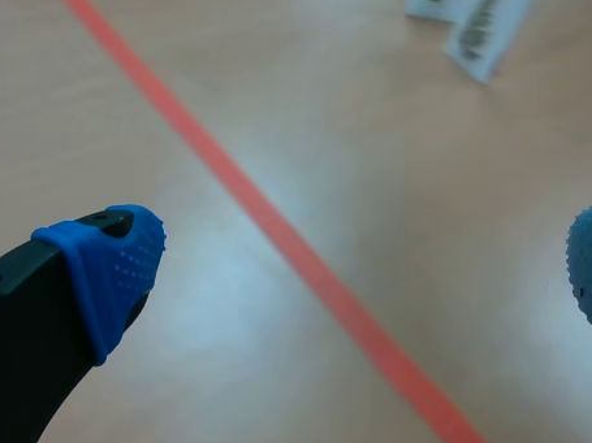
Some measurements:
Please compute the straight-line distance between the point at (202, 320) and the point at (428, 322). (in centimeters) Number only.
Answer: 13.2
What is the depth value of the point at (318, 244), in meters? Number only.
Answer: 0.326
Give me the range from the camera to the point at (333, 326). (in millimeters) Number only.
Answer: 296
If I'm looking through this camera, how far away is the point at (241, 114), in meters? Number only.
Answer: 0.383
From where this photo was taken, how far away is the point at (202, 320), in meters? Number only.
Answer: 0.289
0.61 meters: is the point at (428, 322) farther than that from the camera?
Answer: No
